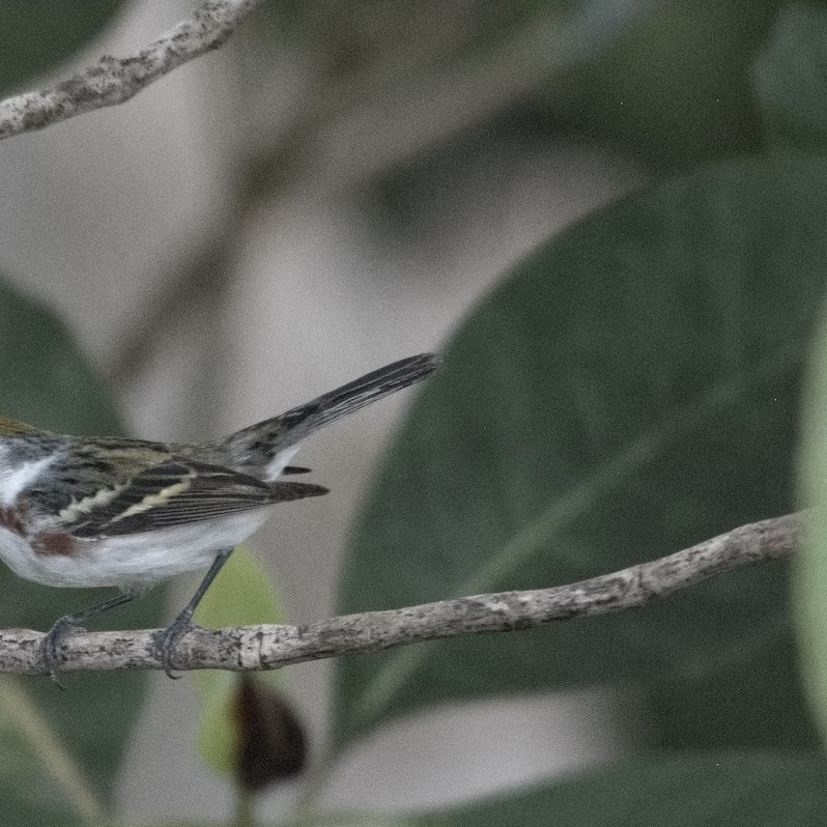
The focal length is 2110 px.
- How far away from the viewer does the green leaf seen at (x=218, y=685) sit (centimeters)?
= 43.5
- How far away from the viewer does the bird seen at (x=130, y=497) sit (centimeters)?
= 48.2
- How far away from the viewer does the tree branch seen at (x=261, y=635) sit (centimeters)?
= 37.1
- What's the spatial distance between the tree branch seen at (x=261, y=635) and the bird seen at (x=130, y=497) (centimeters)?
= 11.6
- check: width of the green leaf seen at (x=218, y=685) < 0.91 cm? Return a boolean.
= False
